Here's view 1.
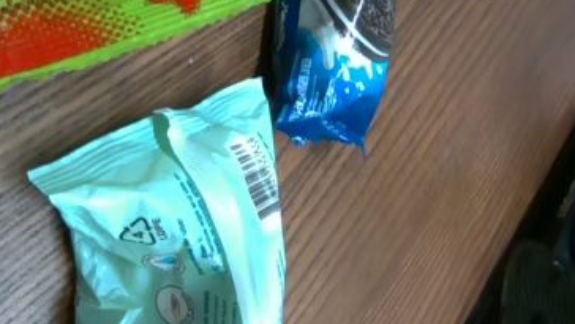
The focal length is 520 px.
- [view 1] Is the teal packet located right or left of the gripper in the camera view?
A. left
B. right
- A.
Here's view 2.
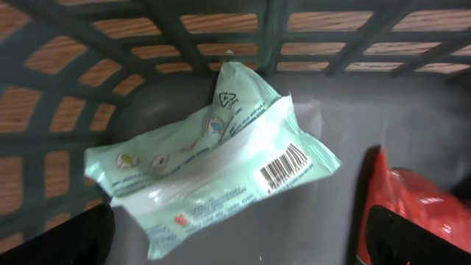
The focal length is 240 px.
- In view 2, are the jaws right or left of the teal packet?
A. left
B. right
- B.
